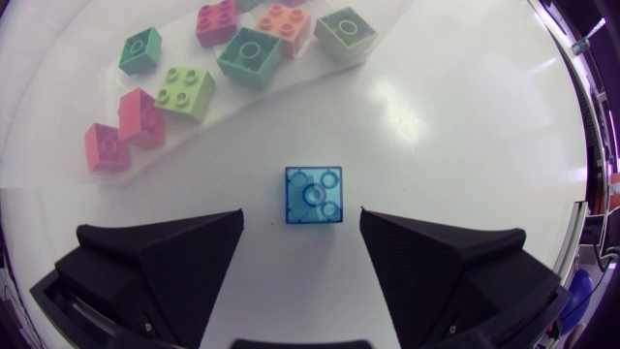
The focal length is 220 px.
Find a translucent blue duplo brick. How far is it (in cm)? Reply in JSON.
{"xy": [314, 195], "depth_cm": 11.6}
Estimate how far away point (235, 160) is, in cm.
13.6
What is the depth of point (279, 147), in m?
0.139
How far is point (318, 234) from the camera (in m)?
0.131
